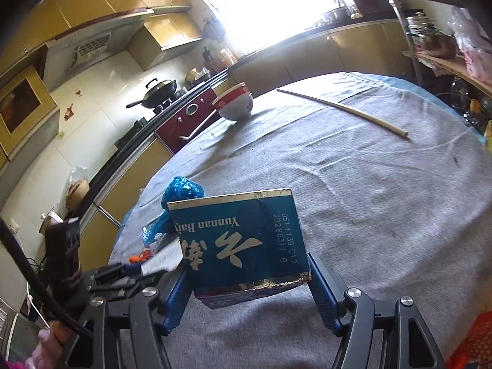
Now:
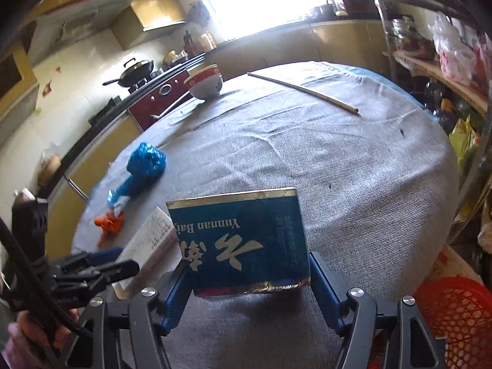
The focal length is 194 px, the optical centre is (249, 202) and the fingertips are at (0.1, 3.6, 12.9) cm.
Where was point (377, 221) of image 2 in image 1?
[439, 275]
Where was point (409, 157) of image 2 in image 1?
[467, 193]
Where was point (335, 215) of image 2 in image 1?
[402, 271]
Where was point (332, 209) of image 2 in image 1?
[398, 264]
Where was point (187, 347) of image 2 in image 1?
out of view
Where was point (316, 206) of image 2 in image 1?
[381, 261]
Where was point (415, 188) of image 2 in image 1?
[474, 233]
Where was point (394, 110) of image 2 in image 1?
[444, 132]
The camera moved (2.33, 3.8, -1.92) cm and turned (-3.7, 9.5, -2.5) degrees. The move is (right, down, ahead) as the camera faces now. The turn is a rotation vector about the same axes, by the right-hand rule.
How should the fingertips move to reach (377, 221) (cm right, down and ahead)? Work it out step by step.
In image 1: (439, 275)
Lens distortion: too large to triangulate
Depth ≈ 12.4 cm
Right of the camera ≈ 9.7 cm
Down from the camera ≈ 1.5 cm
Offset = (right, down, depth) - fingertips = (9.7, 1.5, 12.4) - (0.1, 3.6, 12.9) = (9.6, -2.1, -0.5) cm
Would closing now pinch that exact spot? no
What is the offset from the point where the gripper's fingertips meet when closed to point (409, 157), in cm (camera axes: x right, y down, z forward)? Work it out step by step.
In image 1: (467, 193)
Lens distortion: too large to triangulate
Depth ≈ 13.8 cm
Right of the camera ≈ 15.7 cm
Down from the camera ≈ -4.4 cm
Offset = (right, down, depth) - fingertips = (15.7, -4.4, 13.8) - (0.1, 3.6, 12.9) = (15.6, -8.0, 0.9) cm
Would closing now pinch that exact spot? no
